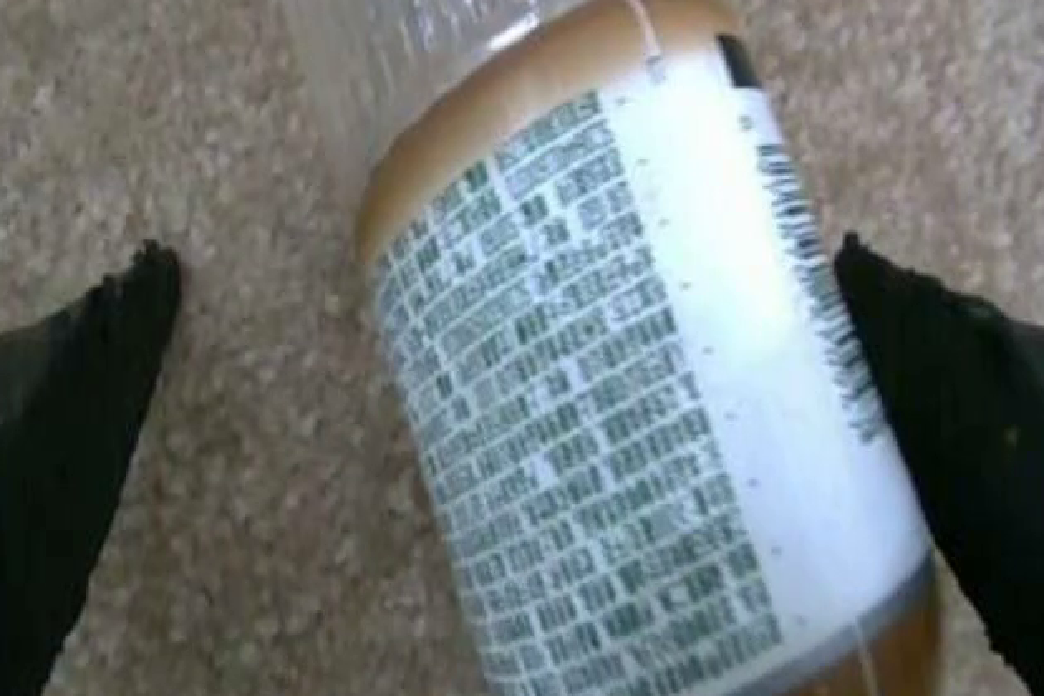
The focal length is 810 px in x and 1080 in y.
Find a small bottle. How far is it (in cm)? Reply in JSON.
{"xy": [678, 516], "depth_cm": 7.4}
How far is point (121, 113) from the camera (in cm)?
12.0
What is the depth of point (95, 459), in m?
0.095
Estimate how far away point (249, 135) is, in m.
0.122
